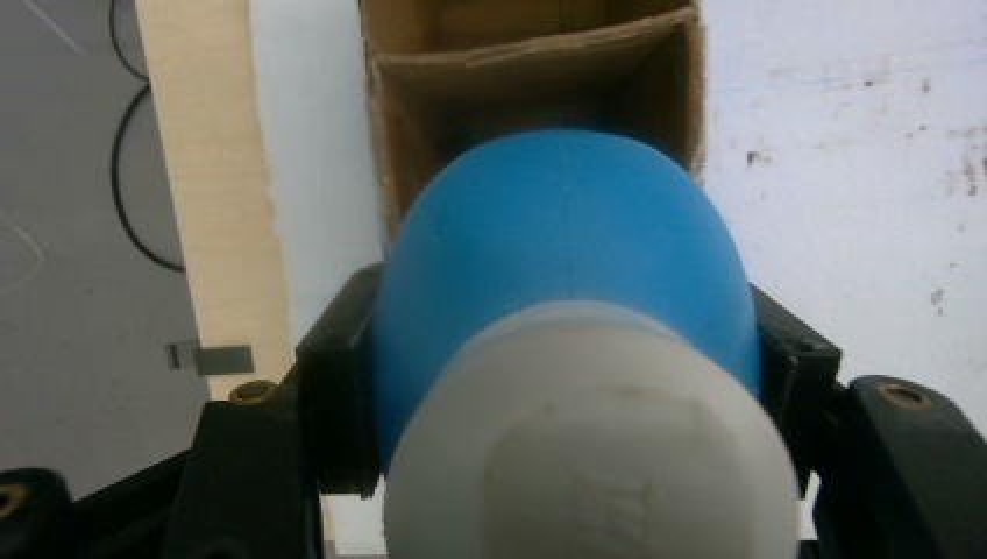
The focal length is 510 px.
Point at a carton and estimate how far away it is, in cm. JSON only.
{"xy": [487, 68], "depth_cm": 16.0}
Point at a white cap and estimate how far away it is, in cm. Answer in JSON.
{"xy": [590, 448], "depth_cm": 5.0}
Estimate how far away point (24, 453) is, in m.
1.147
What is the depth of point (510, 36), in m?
0.299
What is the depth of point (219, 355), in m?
0.375
